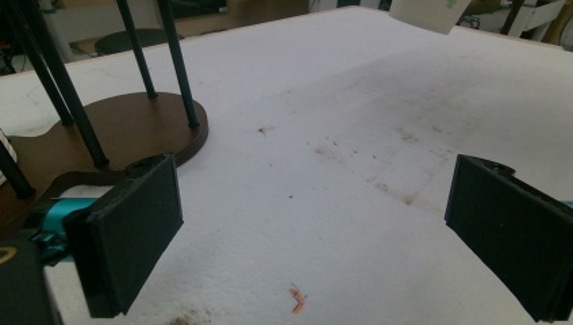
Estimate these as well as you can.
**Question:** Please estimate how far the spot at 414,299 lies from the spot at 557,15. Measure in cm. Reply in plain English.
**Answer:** Straight line: 374.5 cm.

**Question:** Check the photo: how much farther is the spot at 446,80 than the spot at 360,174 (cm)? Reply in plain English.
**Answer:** About 13.9 cm further away.

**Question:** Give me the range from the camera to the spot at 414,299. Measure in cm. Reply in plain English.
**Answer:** 12.9 cm or so.

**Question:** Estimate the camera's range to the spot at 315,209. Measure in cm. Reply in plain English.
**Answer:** The camera is 17.0 cm from the spot at 315,209.

